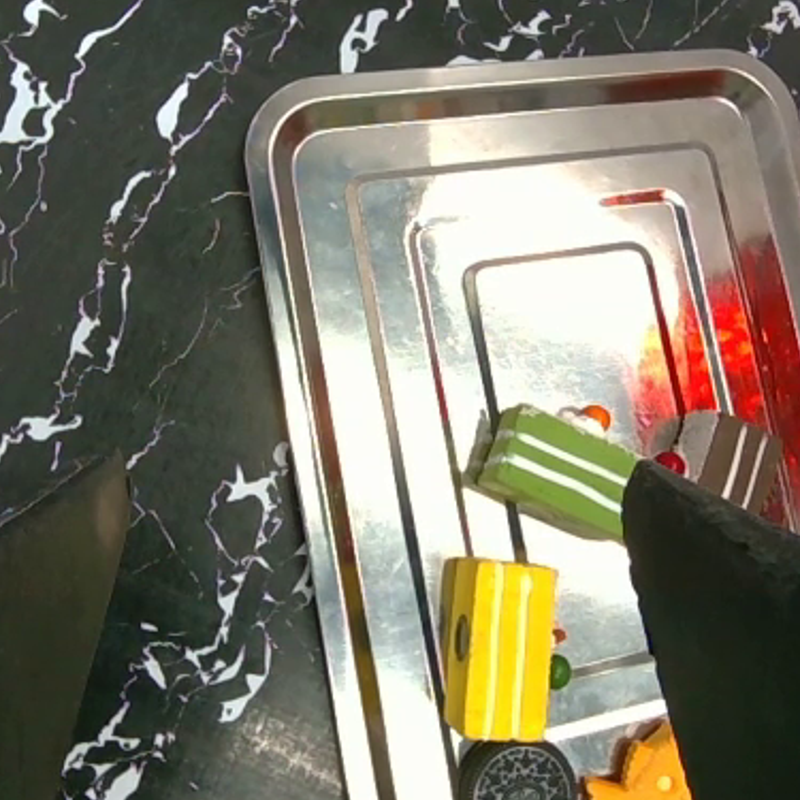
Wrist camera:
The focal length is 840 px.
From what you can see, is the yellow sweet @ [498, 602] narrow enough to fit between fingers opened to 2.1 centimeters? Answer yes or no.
no
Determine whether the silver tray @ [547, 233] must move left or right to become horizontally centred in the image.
left
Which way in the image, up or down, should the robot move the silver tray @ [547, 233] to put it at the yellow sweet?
down
